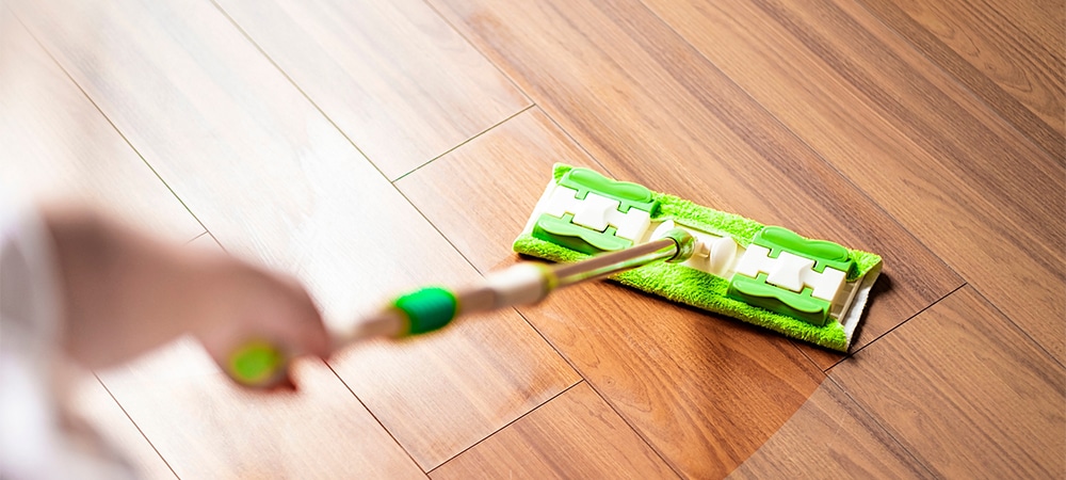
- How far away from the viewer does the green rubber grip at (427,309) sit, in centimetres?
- 140.3 cm
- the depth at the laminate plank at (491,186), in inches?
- 80.9 in
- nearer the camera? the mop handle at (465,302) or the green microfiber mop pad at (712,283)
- the mop handle
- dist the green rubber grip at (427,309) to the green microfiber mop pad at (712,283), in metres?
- 0.585 m
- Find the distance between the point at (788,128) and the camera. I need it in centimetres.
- 211.6 cm
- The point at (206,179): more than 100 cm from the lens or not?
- yes
